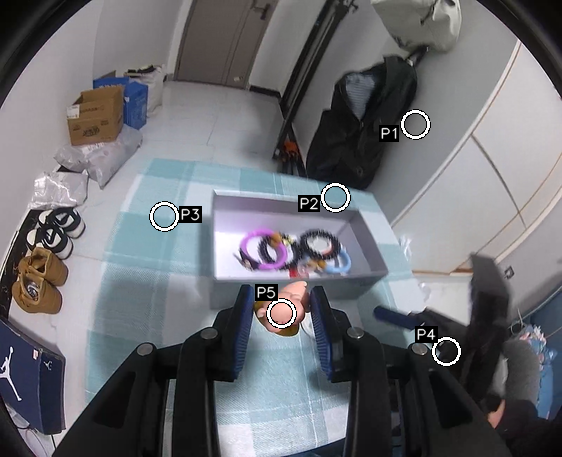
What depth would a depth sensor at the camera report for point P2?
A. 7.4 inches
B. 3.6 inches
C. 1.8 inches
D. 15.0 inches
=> D
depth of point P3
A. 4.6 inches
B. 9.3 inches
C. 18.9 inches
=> B
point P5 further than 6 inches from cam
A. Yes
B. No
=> B
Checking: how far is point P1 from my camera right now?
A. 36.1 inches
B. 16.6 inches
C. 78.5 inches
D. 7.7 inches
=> B
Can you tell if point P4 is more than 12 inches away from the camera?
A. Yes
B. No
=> B
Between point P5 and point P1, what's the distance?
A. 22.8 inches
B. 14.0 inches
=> A
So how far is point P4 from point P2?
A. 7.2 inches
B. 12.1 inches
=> B
